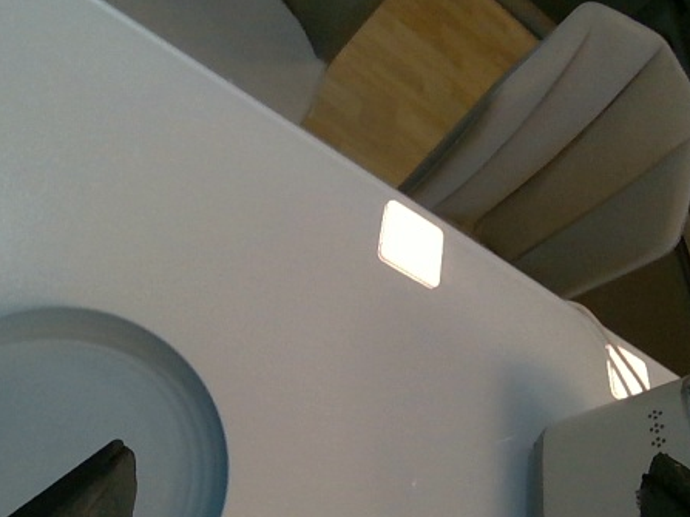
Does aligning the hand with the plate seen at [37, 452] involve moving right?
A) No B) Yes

A

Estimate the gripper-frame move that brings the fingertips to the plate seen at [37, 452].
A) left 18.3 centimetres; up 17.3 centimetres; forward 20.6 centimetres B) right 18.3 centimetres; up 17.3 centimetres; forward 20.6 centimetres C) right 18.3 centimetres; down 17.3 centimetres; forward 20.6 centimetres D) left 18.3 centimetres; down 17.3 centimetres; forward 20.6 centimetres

D

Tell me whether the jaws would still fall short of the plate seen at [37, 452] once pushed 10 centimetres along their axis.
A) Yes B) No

A

